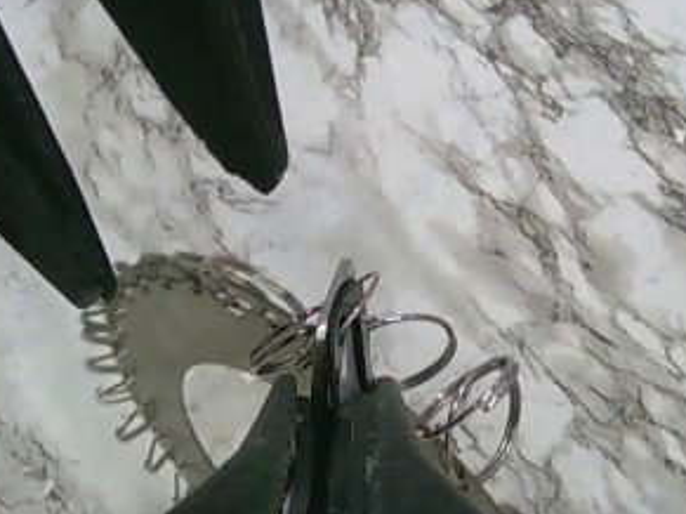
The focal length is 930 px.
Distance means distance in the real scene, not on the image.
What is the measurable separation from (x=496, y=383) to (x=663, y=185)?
0.13 meters

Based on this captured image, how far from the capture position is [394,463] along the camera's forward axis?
102mm

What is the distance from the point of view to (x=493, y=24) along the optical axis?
0.44 metres

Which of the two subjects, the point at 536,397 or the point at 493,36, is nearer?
the point at 536,397

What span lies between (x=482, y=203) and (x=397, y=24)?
10.9 cm

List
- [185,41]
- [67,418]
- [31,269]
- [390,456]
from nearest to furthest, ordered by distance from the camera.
[390,456] < [185,41] < [67,418] < [31,269]

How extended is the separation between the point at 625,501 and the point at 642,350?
62 mm

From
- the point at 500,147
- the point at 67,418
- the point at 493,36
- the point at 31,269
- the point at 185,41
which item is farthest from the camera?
the point at 493,36

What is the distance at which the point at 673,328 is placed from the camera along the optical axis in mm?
352

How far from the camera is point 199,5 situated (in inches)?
5.21

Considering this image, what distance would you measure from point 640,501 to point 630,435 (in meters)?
0.02

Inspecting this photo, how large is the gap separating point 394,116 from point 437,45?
51 millimetres

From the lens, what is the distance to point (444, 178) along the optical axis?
38.8 centimetres

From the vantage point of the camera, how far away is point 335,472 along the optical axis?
102 mm

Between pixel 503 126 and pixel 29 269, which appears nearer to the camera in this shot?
pixel 29 269

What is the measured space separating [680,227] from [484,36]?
0.431 ft

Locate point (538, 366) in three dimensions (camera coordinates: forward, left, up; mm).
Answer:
(339, -73, -41)

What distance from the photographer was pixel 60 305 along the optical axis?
34.4cm

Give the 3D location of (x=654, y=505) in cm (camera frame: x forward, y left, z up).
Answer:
(31.1, -10.7, -8.6)

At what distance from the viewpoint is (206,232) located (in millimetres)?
365

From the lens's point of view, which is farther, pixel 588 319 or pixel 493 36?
pixel 493 36

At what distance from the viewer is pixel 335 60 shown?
423mm

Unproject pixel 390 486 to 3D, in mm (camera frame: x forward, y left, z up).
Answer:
(95, -5, -24)
